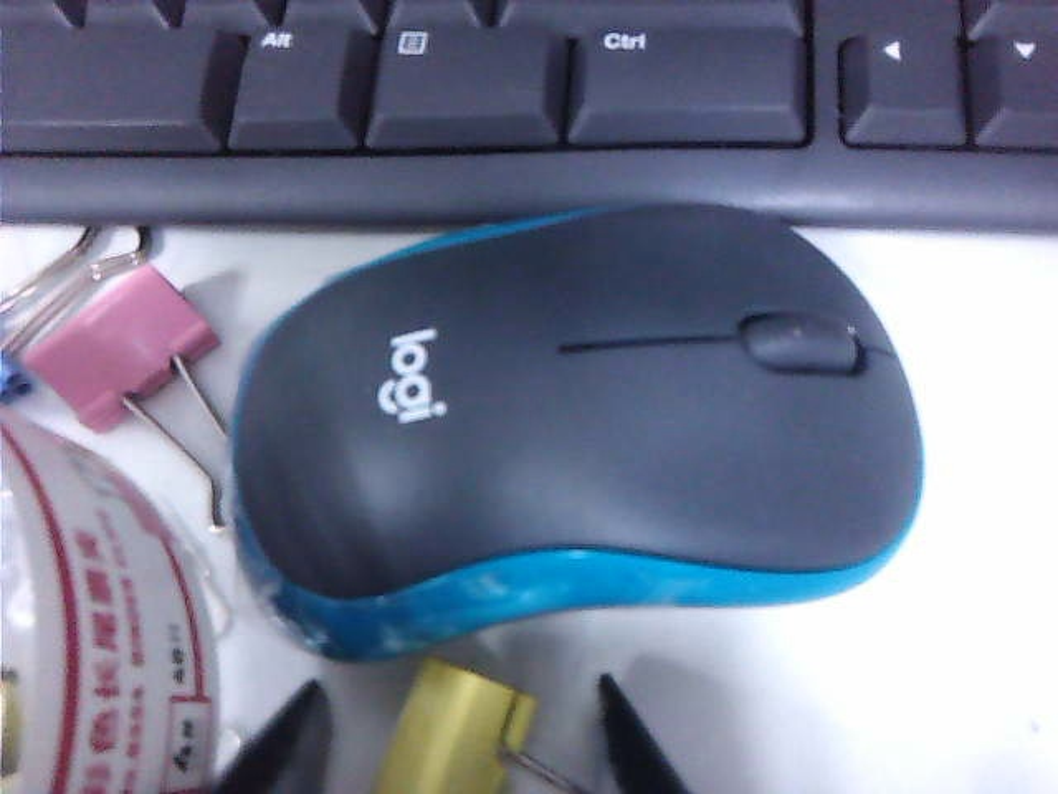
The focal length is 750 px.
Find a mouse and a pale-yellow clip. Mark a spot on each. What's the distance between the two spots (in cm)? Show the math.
Mouse: pixel (579, 430), depth ≈ 8.5 cm
Pale-yellow clip: pixel (455, 728), depth ≈ 9.4 cm
Gap across the image ≈ 4.0 cm
Depth gap = 9.4 - 8.5 = 0.9 cm
Distance = sqrt(gap across the image^2 + depth gap^2) = sqrt(4.0^2 + 0.9^2) = 4.1 cm
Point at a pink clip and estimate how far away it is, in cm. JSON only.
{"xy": [121, 348], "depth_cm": 12.8}
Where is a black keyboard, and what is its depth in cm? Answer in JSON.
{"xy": [498, 100], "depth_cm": 12.3}
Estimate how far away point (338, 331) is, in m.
0.09
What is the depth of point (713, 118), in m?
0.12
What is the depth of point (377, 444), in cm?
8.6
